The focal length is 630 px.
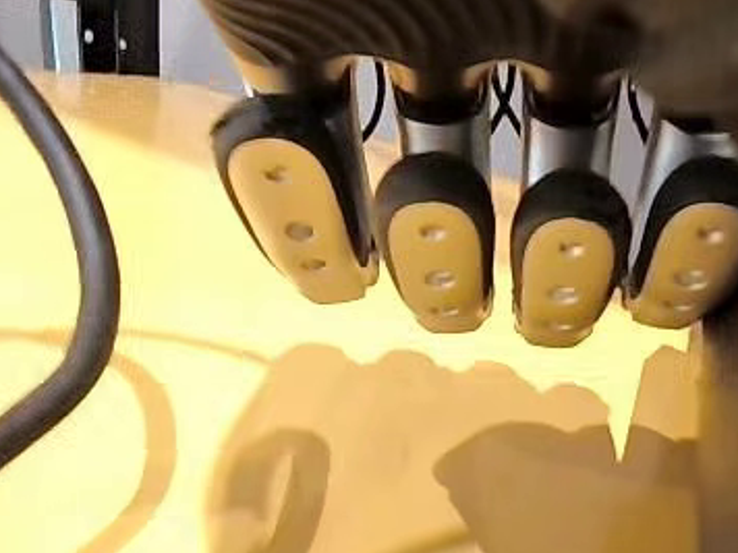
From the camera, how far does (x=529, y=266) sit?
0.10m

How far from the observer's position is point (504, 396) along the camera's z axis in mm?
155

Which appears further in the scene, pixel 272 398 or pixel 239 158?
pixel 272 398

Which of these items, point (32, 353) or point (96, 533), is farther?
point (32, 353)

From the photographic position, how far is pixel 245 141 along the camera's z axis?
8.9 centimetres

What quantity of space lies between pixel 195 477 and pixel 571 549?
0.229 feet

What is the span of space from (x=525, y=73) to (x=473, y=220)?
0.02 meters

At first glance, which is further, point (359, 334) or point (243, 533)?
point (359, 334)

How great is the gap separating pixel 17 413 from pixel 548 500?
9.8cm

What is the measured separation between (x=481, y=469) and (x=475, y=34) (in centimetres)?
8.7

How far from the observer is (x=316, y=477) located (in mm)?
119

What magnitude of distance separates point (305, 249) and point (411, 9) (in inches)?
1.76

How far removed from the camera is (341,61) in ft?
0.28

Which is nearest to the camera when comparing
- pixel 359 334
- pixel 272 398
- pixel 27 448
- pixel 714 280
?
pixel 714 280

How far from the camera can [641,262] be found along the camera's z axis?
95mm

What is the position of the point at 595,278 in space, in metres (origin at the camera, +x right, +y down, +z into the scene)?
(0.036, 0.000, 0.095)

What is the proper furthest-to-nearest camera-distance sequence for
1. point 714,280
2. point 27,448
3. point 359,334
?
point 359,334
point 27,448
point 714,280

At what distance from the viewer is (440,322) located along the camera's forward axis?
0.371 ft

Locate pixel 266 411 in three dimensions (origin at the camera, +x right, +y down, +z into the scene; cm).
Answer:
(-2.1, 2.9, 13.7)

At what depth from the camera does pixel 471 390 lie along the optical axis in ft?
0.51

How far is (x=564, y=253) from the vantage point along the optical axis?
0.09 meters

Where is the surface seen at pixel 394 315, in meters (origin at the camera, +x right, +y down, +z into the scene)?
(0.009, 0.012, 0.195)
